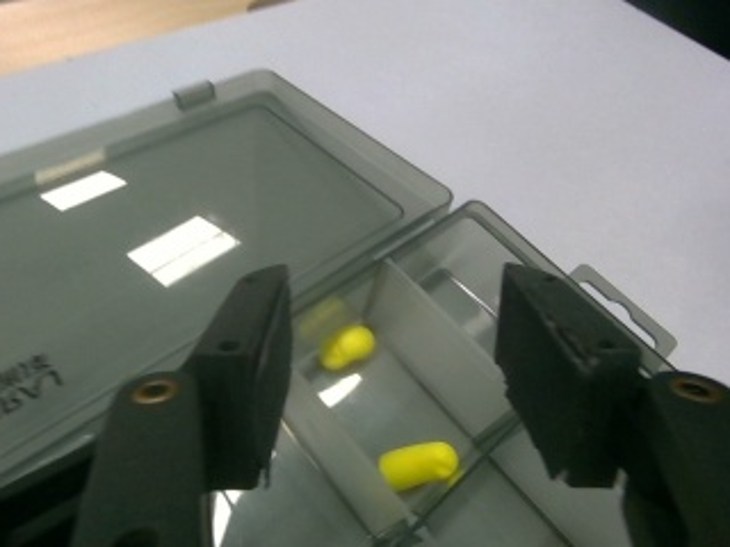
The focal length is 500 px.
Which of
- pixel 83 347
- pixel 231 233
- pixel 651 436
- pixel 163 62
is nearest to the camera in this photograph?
pixel 651 436

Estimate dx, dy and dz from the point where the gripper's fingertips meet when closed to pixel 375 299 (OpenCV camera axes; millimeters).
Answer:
(-2, 2, 68)

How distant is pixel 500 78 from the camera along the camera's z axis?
0.318m

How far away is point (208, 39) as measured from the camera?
0.282 metres

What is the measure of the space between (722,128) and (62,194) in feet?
1.276

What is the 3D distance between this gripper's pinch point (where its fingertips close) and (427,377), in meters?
0.074

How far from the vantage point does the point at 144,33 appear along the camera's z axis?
31.1 centimetres

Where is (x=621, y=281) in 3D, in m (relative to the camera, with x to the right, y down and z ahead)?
(0.121, 0.004, 0.237)

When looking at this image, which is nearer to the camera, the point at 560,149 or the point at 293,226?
the point at 293,226

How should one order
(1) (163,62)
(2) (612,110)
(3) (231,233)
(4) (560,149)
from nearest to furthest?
(3) (231,233) < (1) (163,62) < (4) (560,149) < (2) (612,110)

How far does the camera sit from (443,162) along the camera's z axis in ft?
0.856

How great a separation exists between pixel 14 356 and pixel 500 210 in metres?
0.214

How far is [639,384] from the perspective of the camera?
0.069 meters

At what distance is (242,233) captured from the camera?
21.0cm

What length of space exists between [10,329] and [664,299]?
0.896 feet

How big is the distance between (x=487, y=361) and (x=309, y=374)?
6.5 cm

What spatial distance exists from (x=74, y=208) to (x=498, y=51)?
0.279 m

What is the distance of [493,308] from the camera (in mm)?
210

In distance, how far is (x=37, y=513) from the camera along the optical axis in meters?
0.058

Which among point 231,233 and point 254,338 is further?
point 231,233

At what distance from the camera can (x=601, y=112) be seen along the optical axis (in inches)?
12.46

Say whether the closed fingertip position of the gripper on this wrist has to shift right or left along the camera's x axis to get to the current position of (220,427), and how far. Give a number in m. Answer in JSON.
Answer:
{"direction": "left", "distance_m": 0.026}

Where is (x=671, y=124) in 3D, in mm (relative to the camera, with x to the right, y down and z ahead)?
(198, -97, 325)

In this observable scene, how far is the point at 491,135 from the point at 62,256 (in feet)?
0.731

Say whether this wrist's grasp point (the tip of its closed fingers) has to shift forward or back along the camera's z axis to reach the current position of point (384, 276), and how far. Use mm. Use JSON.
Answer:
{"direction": "forward", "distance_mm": 55}

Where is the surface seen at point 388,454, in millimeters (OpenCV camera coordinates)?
(8, 59, 161)

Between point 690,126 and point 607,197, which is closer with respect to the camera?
point 607,197
